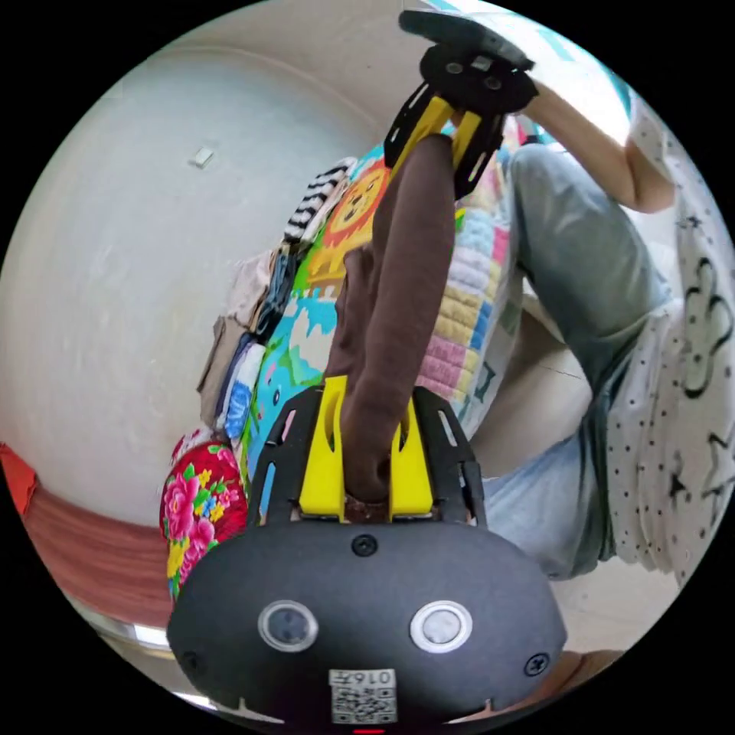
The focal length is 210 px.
<question>In this picture, how far from the camera is the point at (233, 341)? Report lengths in mm.</question>
<answer>Approx. 907 millimeters</answer>
<question>Tell me the distance from the camera to the colourful animal-print foam mat seen at (306, 344). Report lengths in mm.</question>
<answer>Approx. 636 millimeters</answer>
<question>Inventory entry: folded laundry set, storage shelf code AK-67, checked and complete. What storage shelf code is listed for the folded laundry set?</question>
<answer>AK-67</answer>
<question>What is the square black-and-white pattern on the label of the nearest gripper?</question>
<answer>A QR code</answer>
<question>Which of these is closer to the viewer: the point at (307, 262) or the point at (409, 507)?</question>
<answer>The point at (409, 507)</answer>
<question>Please tell me the depth of the point at (524, 397) as seen from the camera. Report lengths in mm.</question>
<answer>Approx. 798 millimeters</answer>
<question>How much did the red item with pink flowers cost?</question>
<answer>Can't tell from the photo</answer>
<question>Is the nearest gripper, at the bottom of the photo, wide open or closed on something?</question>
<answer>Closed on brown fabric</answer>
